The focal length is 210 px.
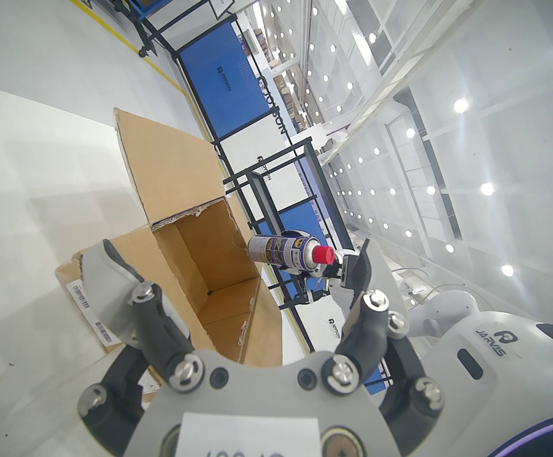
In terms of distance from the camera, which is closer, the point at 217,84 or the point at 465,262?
the point at 217,84

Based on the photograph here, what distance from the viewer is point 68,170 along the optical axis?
319mm

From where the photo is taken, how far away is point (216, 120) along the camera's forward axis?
3.213 meters

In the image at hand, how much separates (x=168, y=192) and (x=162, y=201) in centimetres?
2.1

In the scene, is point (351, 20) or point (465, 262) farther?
point (465, 262)

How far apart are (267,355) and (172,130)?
0.397 m

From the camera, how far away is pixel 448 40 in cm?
298.9

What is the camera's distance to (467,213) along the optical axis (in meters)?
3.981

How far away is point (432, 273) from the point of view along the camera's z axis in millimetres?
5058

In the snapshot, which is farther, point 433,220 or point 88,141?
point 433,220

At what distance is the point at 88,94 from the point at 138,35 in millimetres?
1759

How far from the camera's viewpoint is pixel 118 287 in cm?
8.1

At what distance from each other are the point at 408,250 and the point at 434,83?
4.029 metres

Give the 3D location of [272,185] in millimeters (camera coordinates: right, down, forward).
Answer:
(132, -723, 3204)

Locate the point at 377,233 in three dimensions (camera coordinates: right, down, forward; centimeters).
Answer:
(353.2, 2.2, 636.6)

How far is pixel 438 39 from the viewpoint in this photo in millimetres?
3050

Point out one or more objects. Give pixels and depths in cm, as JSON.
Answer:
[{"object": "spray can", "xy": [283, 251], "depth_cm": 41.8}, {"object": "cardboard box", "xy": [173, 173], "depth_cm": 27.2}]

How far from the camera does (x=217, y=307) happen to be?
0.478m
